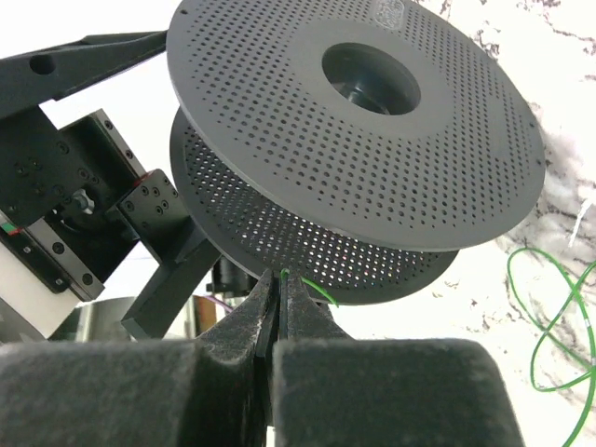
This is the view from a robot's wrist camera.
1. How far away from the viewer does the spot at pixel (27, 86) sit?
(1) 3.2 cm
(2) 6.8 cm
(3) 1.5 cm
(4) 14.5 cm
(4) 14.5 cm
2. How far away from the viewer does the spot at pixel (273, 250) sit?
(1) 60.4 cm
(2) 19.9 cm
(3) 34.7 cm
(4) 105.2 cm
(2) 19.9 cm
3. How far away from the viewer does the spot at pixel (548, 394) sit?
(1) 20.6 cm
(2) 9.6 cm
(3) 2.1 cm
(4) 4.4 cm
(1) 20.6 cm
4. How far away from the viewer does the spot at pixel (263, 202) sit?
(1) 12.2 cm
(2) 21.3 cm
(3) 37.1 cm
(2) 21.3 cm
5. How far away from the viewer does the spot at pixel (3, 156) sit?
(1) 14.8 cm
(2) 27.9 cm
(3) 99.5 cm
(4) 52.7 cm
(1) 14.8 cm
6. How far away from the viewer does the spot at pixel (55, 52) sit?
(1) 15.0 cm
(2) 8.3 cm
(1) 15.0 cm
